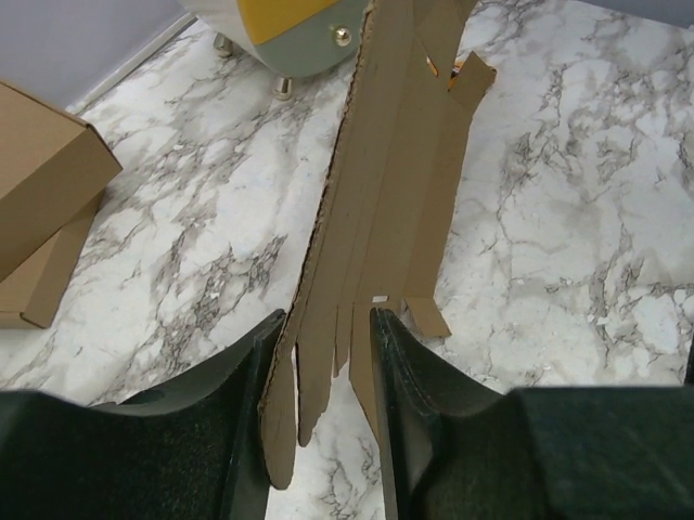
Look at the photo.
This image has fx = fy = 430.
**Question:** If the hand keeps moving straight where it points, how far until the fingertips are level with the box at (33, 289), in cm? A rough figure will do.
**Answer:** Around 14 centimetres forward.

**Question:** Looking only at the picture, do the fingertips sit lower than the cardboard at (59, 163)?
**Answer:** Yes.

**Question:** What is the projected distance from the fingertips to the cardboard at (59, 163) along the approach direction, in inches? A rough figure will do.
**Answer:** Around 9 inches forward.

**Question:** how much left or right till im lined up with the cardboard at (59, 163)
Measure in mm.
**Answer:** Best guess: 249 millimetres left.

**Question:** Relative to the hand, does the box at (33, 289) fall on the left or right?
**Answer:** Left for the box at (33, 289).

